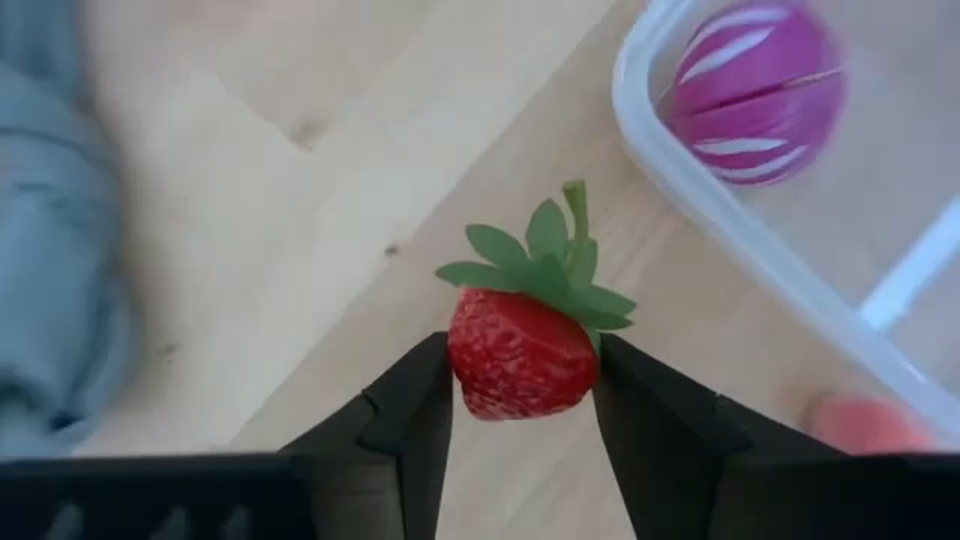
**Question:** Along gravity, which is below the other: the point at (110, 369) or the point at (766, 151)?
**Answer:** point at (110, 369)

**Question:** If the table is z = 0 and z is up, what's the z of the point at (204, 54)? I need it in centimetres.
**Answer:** 0.0

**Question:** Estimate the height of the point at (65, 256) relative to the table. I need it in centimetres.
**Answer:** 2.4

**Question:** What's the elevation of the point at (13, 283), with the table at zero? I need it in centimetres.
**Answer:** 3.0

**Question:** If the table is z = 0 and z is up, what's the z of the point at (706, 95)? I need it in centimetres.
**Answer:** 4.4

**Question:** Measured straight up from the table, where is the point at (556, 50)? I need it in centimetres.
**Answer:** 0.0

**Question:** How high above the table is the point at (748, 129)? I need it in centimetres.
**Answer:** 4.4

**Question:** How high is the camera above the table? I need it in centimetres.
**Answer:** 17.3

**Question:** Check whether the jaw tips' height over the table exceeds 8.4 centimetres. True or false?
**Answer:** False

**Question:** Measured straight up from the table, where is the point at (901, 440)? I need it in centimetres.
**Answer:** 2.8

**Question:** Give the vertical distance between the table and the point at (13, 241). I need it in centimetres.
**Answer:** 2.7

